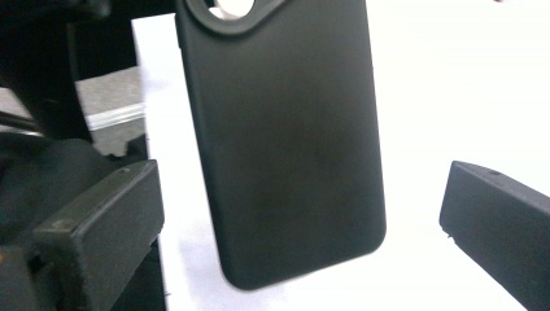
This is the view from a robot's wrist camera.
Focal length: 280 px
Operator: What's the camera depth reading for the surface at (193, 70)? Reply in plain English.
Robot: Estimated at 10.2 cm.
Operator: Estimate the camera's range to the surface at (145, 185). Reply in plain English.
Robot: That's 8.2 cm.
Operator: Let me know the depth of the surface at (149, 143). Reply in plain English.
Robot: The surface at (149, 143) sits about 27.6 cm away.
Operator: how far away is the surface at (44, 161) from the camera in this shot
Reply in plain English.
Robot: Roughly 27.6 cm.
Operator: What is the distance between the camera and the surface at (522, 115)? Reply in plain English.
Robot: It's 29.2 cm away.
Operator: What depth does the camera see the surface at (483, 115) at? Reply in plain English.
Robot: I'd estimate 29.3 cm.
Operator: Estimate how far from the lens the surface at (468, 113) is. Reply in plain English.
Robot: 29.5 cm.
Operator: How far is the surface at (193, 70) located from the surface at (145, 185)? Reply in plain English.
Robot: They're about 4.5 cm apart.
